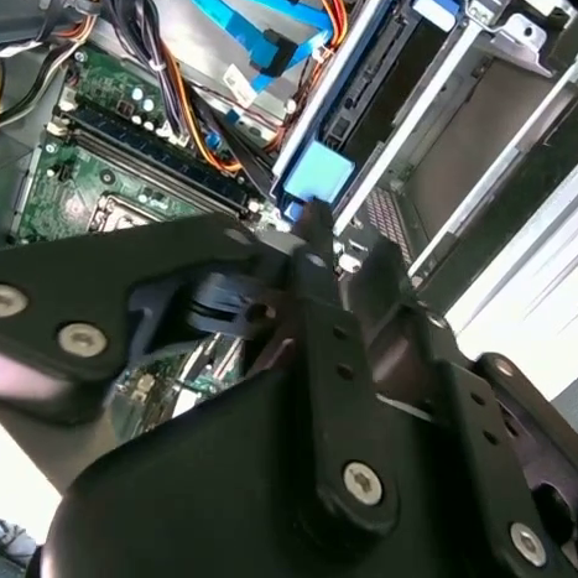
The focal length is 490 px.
how far away is the disk from the camera in this shot
Reply in plain English.
Its depth is about 0.220 m.
Planning a pinch grasp on the disk: how wide is it? Reply in plain English.
Maybe 0.022 m.
